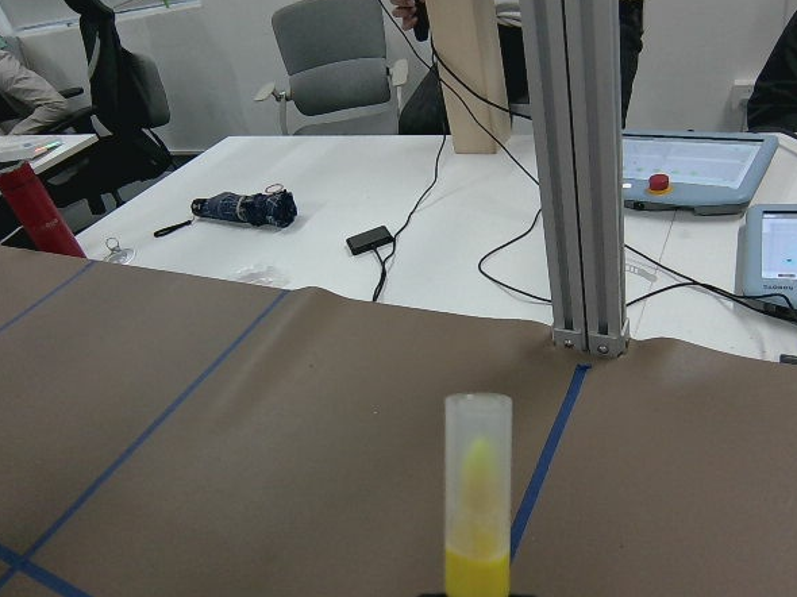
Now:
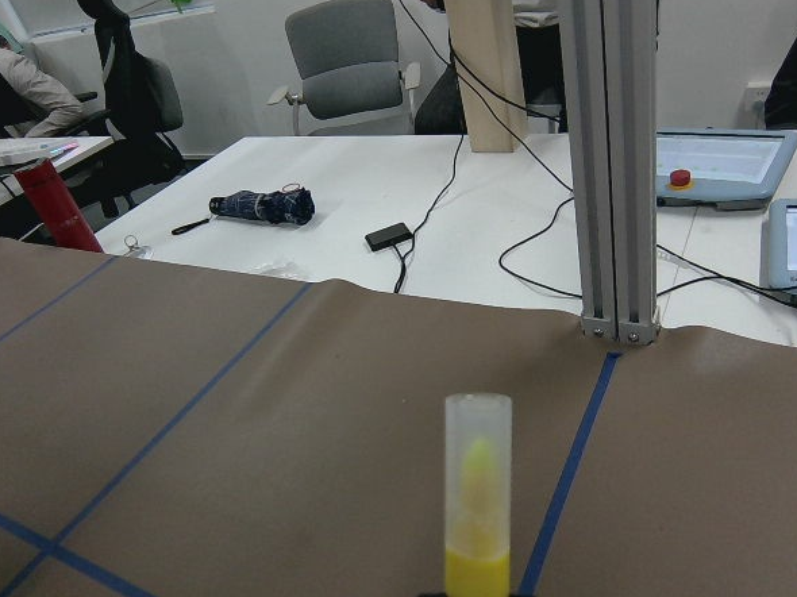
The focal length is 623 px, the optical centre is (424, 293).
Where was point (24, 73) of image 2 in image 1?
[7, 70]
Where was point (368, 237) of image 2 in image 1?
[349, 240]
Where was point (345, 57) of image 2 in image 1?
[332, 53]
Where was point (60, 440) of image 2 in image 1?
[33, 452]
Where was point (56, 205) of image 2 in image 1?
[35, 208]
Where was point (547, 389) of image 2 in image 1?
[517, 401]
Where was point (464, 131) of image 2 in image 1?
[446, 132]
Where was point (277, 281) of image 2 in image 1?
[254, 288]
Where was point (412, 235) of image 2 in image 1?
[393, 239]
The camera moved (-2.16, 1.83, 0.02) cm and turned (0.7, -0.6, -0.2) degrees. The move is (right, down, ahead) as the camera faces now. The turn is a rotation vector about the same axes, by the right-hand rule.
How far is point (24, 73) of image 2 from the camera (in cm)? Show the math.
Same point in image 1: (7, 70)
Lens distortion: small
With the camera's turn undone = (7, 70) rotated by (-0.7, 0.6, 0.2) degrees = (19, 79)
Disparity in y = 79 - 73 = 6 px, too small to triangulate
Depth ≈ 241.6 cm
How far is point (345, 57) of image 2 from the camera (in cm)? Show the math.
Same point in image 1: (332, 53)
Lens distortion: small
With the camera's turn undone = (332, 53) rotated by (-0.7, 0.6, 0.2) degrees = (340, 62)
Disparity in x = 340 - 345 = -5 px, too small to triangulate
Depth ≈ 249.6 cm
